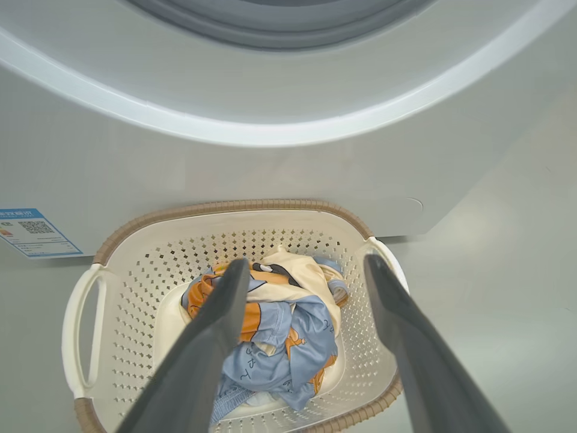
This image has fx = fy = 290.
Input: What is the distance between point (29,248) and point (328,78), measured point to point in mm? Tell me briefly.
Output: distance from point (29,248) to point (328,78) is roughly 389 mm
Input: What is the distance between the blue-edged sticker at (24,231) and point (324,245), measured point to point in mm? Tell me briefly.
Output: distance from the blue-edged sticker at (24,231) to point (324,245) is roughly 342 mm
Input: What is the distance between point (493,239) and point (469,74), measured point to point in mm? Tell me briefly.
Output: distance from point (493,239) to point (469,74) is roughly 420 mm
